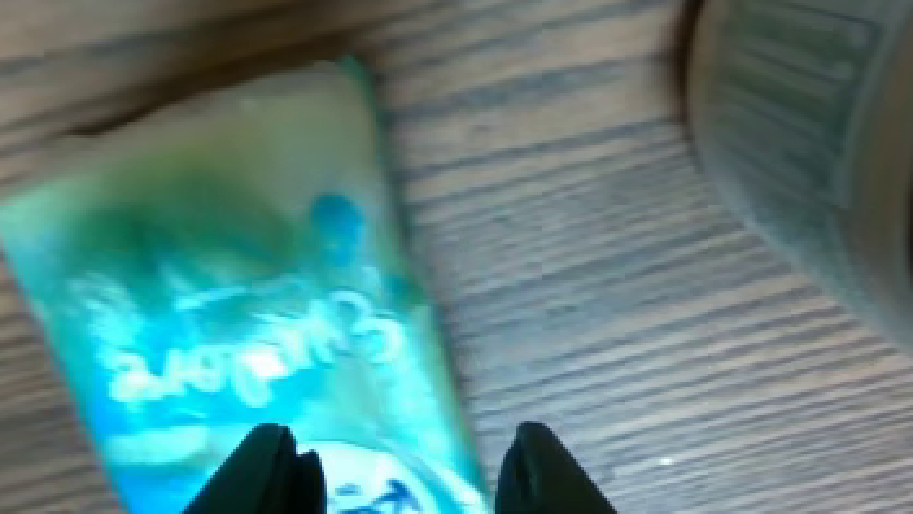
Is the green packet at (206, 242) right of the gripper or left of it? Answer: left
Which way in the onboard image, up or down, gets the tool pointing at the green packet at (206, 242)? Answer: up
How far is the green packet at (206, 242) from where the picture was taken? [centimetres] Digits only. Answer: 11.4
